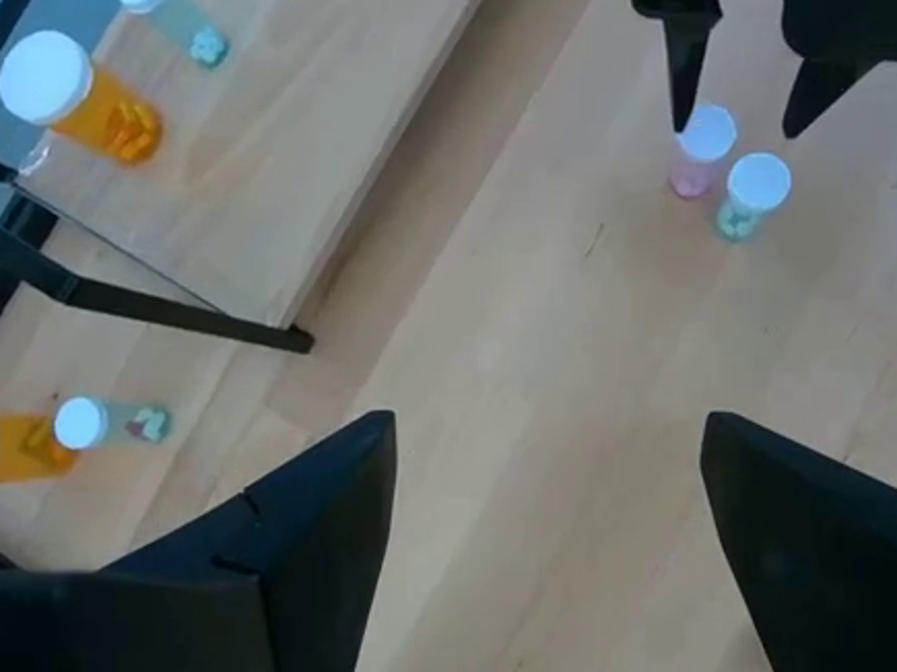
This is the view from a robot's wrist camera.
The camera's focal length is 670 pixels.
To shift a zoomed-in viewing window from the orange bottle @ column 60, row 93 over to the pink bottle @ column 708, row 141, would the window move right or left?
Right
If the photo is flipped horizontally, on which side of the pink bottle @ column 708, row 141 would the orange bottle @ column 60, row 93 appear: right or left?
Right
